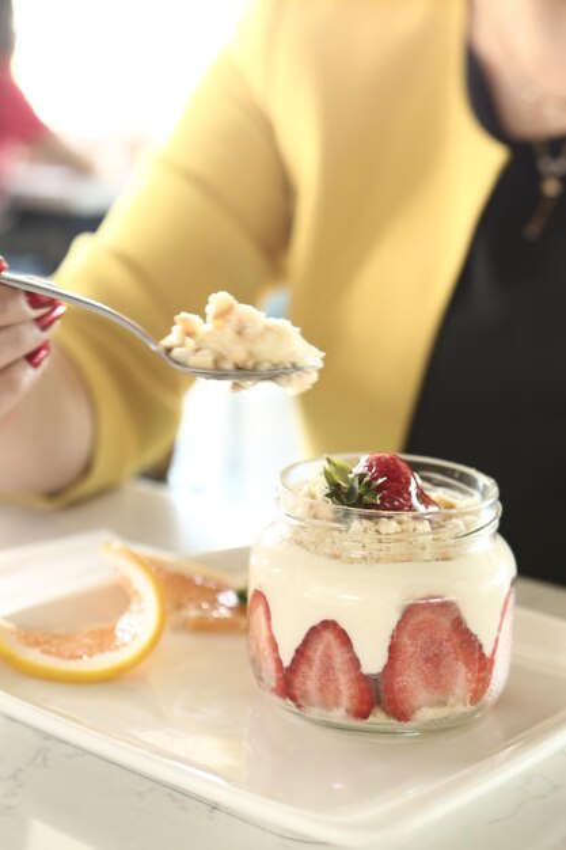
Report the point-to-point distance between the whole strawberry on top at 376,484 and the glass jar at 382,602.
A: 41mm
B: 27mm
C: 93mm
D: 62mm
A
Estimate how far the sliced strawberry at 432,660 lies from point 477,204 in the physical scene.
A: 169mm
B: 365mm
B
Estimate depth: point 477,204.
A: 910mm
B: 453mm
A
Give an estimate of the distance between the jar rim at 420,467 and point 162,379.
A: 151mm
B: 277mm
C: 508mm
D: 931mm
B
What depth would a depth sensor at the camera report for the jar rim?
A: 183mm
B: 677mm
C: 352mm
B
Can you measure point 49,698 to point 369,599?
A: 113mm
B: 241mm
A
Could you estimate how far the sliced strawberry at 432,660 is from the camera?
A: 103mm
B: 593mm
C: 331mm
D: 185mm
B
Range to the glass jar?
A: 587mm
B: 1141mm
C: 4307mm
D: 2217mm
A
